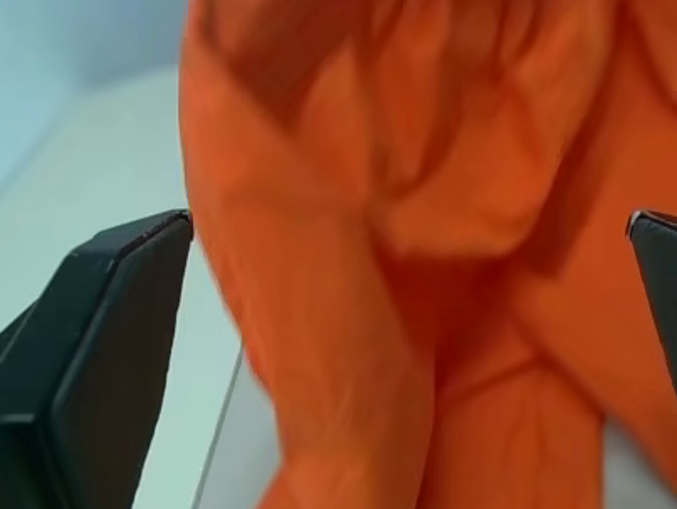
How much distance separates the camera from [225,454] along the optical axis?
0.352 meters

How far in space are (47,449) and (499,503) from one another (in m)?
0.242

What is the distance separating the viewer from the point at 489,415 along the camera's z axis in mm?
298

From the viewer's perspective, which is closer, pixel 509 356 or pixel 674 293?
pixel 674 293

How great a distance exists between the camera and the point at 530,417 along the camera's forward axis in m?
0.292

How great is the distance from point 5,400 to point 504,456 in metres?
0.253

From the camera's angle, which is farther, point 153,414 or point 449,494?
point 449,494

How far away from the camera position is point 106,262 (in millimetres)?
79

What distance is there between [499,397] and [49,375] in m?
0.261

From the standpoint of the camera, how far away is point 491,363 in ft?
1.009

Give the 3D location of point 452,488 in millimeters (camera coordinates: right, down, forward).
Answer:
(48, 97, 284)

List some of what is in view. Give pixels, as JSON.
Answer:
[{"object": "orange shorts", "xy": [484, 182]}]

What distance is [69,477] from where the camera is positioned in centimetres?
6.7

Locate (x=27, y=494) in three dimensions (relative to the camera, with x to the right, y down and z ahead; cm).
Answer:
(-3.0, 2.3, 6.6)

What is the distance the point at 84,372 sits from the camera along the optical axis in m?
0.067

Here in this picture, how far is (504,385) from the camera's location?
303 mm

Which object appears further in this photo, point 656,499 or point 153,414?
point 656,499
